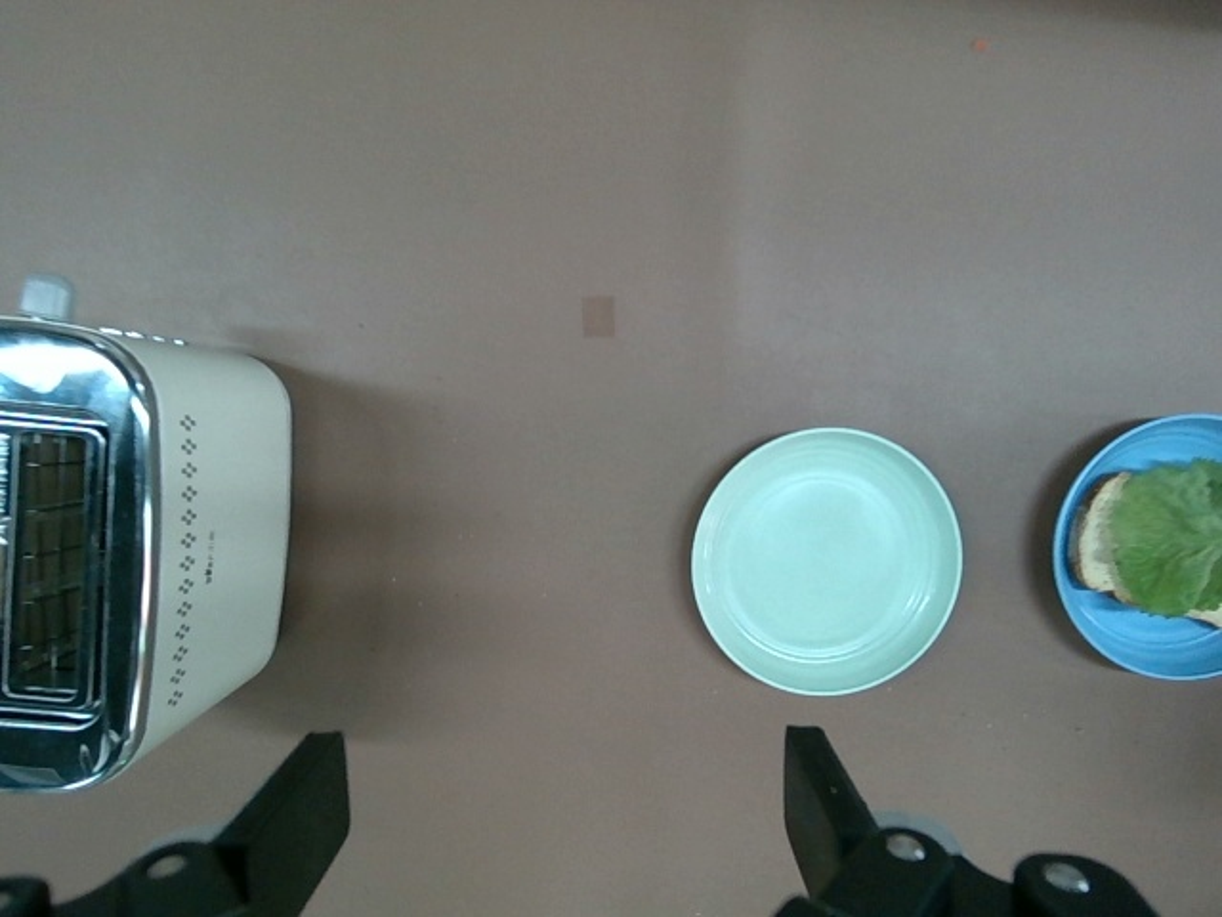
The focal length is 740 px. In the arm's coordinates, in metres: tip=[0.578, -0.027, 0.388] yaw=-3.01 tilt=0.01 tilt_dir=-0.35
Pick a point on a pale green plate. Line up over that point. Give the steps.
Pale green plate: at (829, 545)
Spot straight below the gripper: (609, 505)
Error right in the picture ≈ 0.165 m
Error up in the picture ≈ -0.033 m
Picture right, in the arm's axes = (cos(yaw), sin(yaw)) = (cos(-3.01), sin(-3.01)) = (-0.991, -0.131)
Picture up, in the arm's axes = (-sin(yaw), cos(yaw)) = (0.131, -0.991)
Move = error right × picture right + error up × picture up = 0.165 × (-0.991, -0.131) + (-0.033) × (0.131, -0.991) = (-0.168, 0.011) m
New position = tip + move = (0.578, -0.027) + (-0.168, 0.011) = (0.410, -0.016) m
Length of the move = √((-0.168)² + 0.011²) = 0.168 m
Lined up before moving (within 0.02 m)? 0.168 ≥ 0.02, so no
